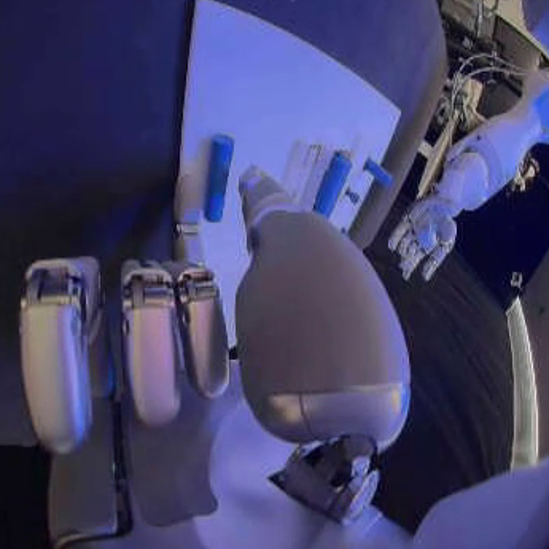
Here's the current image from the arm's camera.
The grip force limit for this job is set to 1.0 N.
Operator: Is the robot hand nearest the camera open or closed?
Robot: The hand looks open, with its thumb apart from the other fingers.
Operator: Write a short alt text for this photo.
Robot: Robot hand above a workspace with blue parts
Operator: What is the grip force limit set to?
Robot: The grip force limit is set to 1.0 N.
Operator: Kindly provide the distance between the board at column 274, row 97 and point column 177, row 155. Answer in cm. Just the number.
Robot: 7.9
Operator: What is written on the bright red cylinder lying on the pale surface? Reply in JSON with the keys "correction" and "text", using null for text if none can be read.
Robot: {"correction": "The cylinder on the pale surface is blue, not red.", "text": null}
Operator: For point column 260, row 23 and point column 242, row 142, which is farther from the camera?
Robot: point column 242, row 142
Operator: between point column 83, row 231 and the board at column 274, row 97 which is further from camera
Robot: board at column 274, row 97
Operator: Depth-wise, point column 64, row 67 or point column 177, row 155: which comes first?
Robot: point column 64, row 67
